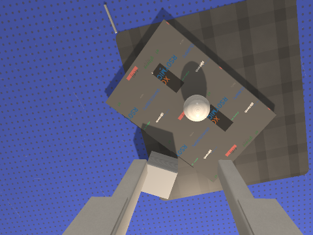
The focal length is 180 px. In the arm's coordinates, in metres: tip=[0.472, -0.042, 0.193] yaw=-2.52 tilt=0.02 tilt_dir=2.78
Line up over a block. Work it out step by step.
Block: pixel (161, 175)
Spot straight below the gripper: (181, 129)
Gap right in the picture: about -0.032 m
Gap up in the picture: about -0.061 m
Picture right, in the arm's axes = (cos(yaw), sin(yaw)) = (cos(-2.52), sin(-2.52)) = (-0.813, -0.582)
Picture up, in the arm's axes = (-sin(yaw), cos(yaw)) = (0.582, -0.813)
Move = gap right * picture right + gap up * picture up = -0.032 * (-0.813, -0.582) + (-0.061) * (0.582, -0.813) = (-0.009, 0.068) m
New position = tip + move = (0.472, -0.042) + (-0.009, 0.068) = (0.463, 0.026) m
Distance to move = sqrt((-0.009)^2 + 0.068^2) = 0.069 m
Lined up to begin with (within 0.02 m)? 0.069 >= 0.02, so no
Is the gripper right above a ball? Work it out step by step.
Ball: pixel (196, 107)
Spot straight below the gripper: (181, 129)
Gap right in the picture: about 0.020 m
Gap up in the picture: about 0.043 m
Picture right, in the arm's axes = (cos(yaw), sin(yaw)) = (cos(-2.52), sin(-2.52)) = (-0.813, -0.582)
Picture up, in the arm's axes = (-sin(yaw), cos(yaw)) = (0.582, -0.813)
Move = gap right * picture right + gap up * picture up = 0.020 * (-0.813, -0.582) + 0.043 * (0.582, -0.813) = (0.009, -0.047) m
New position = tip + move = (0.472, -0.042) + (0.009, -0.047) = (0.481, -0.089) m
Distance to move = sqrt(0.009^2 + (-0.047)^2) = 0.048 m
Lined up (within 0.02 m)? 0.048 >= 0.02, so no
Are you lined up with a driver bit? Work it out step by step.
Driver bit: pixel (110, 18)
Spot straight below the gripper: (181, 129)
Gap right in the picture: about -0.108 m
Gap up in the picture: about 0.171 m
Picture right, in the arm's axes = (cos(yaw), sin(yaw)) = (cos(-2.52), sin(-2.52)) = (-0.813, -0.582)
Picture up, in the arm's axes = (-sin(yaw), cos(yaw)) = (0.582, -0.813)
Move = gap right * picture right + gap up * picture up = -0.108 * (-0.813, -0.582) + 0.171 * (0.582, -0.813) = (0.187, -0.076) m
New position = tip + move = (0.472, -0.042) + (0.187, -0.076) = (0.659, -0.118) m
Distance to move = sqrt(0.187^2 + (-0.076)^2) = 0.202 m
Lined up (within 0.02 m)? 0.202 >= 0.02, so no
